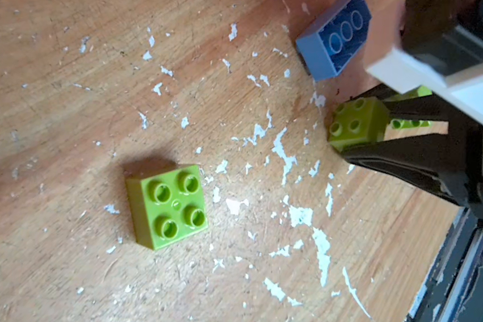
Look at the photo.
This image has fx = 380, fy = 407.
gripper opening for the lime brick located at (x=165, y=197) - 0.036 m
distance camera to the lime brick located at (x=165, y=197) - 0.179 m
